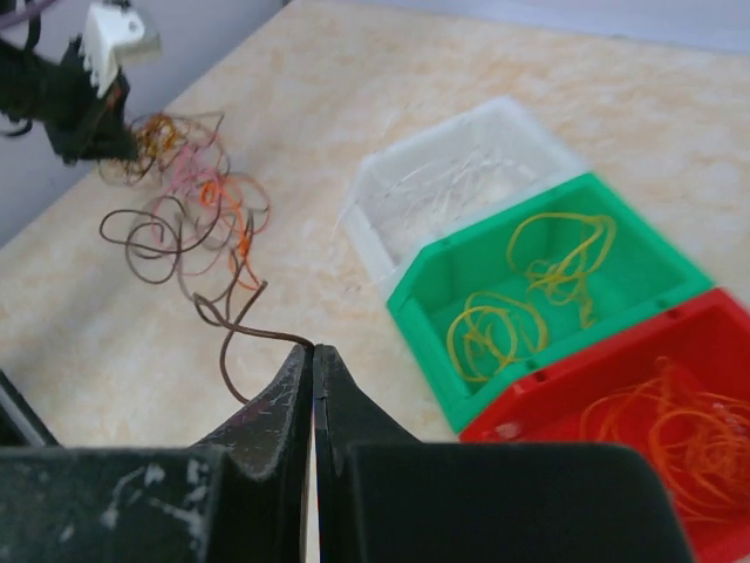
Q1. To get rid of the green plastic bin at (648, 278) with a single half-width crop, which side should I cut away, right or left?
A1. right

Q2. Poking the red plastic bin at (707, 333) so it moves away from the image's vertical centre line: left or right side?
A2. left

